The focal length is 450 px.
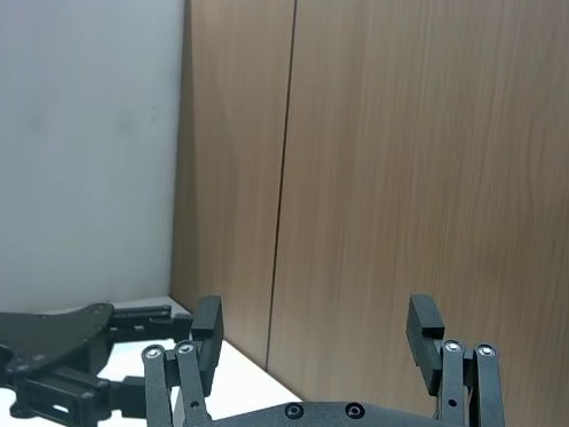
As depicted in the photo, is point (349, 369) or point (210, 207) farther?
point (210, 207)

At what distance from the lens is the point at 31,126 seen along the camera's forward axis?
2.409ft

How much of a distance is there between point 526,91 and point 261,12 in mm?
418

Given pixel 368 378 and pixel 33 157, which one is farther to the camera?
pixel 33 157

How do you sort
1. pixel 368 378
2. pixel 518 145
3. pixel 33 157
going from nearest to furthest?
pixel 518 145, pixel 368 378, pixel 33 157

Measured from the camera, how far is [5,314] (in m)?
0.278

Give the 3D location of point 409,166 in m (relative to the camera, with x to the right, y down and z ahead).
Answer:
(0.126, -0.047, 0.453)

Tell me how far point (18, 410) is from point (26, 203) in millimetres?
628

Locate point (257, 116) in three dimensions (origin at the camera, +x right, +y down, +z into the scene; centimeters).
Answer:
(-4.1, -14.5, 66.8)

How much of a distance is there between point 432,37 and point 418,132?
9.0 centimetres

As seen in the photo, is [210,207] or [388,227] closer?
[388,227]

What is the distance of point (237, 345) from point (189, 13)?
0.607 meters

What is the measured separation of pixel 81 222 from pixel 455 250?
662 millimetres

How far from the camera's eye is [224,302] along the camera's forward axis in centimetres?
77.0

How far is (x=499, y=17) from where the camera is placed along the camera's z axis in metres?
0.371

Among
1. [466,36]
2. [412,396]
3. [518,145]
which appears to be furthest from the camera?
[412,396]

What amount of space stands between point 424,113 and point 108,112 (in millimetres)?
585

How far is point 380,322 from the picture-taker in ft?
1.613

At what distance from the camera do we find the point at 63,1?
72.0 centimetres

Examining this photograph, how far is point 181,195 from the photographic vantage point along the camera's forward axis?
89.4cm

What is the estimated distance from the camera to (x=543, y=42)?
1.128 ft

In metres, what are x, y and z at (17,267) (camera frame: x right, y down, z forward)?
(-0.459, 0.093, 0.772)

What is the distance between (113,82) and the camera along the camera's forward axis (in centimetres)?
79.3
